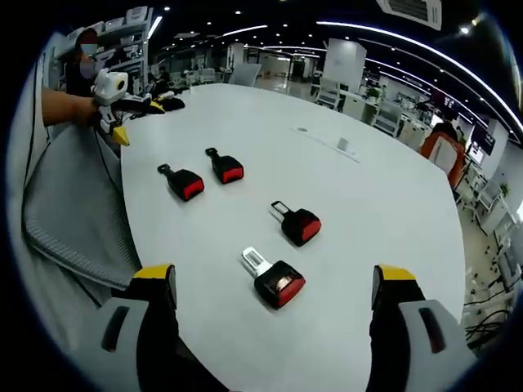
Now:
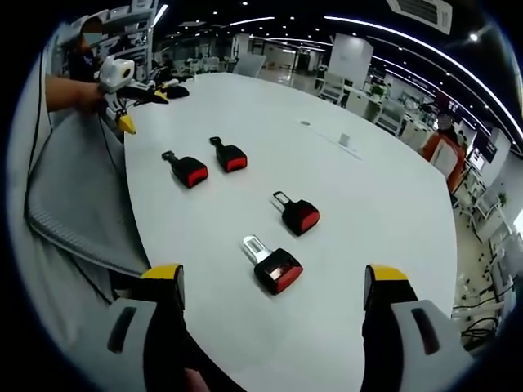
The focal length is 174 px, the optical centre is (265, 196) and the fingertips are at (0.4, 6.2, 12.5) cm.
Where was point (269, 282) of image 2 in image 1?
[270, 296]
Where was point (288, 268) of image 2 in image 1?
[290, 281]
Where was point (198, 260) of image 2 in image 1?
[196, 275]
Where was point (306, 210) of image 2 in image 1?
[307, 219]
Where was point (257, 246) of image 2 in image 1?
[257, 259]
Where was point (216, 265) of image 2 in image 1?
[214, 280]
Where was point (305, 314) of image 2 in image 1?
[309, 327]
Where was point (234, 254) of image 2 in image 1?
[233, 267]
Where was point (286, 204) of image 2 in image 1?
[285, 214]
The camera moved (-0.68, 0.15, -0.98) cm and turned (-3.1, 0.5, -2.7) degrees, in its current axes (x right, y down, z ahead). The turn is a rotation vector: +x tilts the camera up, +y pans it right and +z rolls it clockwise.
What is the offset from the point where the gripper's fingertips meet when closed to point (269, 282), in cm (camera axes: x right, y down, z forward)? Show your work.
Match in image 1: (270, 296)
Lens distortion: too large to triangulate
Estimated depth ≈ 19.9 cm
Right of the camera ≈ 0.5 cm
Down from the camera ≈ 10.9 cm
From the fingertips = (right, down, depth) - fingertips = (0.5, 10.9, 19.9) - (0.4, 6.2, 12.5) = (0.1, 4.7, 7.4) cm
If I closed now, would that point be between the fingertips? no
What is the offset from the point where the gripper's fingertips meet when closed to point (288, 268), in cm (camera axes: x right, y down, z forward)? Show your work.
Match in image 1: (290, 281)
Lens distortion: small
Without the rotation = (290, 281) rotated by (3.1, -0.5, 2.7) degrees = (284, 271)
Shift in x = 284 - 288 = -4 px, too small to triangulate
Estimated depth ≈ 21.0 cm
Right of the camera ≈ 3.0 cm
Down from the camera ≈ 9.4 cm
From the fingertips = (right, down, depth) - fingertips = (3.0, 9.4, 21.0) - (0.4, 6.2, 12.5) = (2.6, 3.2, 8.5) cm
If I closed now, would that point be between the fingertips? no
